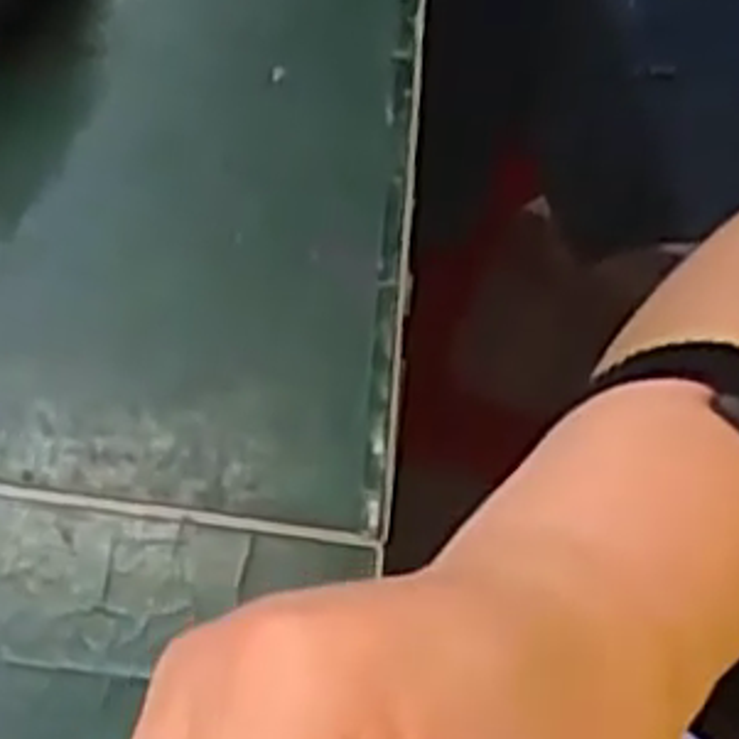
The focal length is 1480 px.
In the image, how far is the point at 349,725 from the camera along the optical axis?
18.8 cm

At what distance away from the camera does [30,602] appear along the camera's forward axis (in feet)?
1.013

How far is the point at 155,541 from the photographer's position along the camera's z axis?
322 millimetres

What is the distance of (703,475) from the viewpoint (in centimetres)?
27.1

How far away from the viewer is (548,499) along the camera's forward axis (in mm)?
258

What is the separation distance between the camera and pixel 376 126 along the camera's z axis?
427 mm

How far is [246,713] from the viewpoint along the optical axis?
0.189 meters
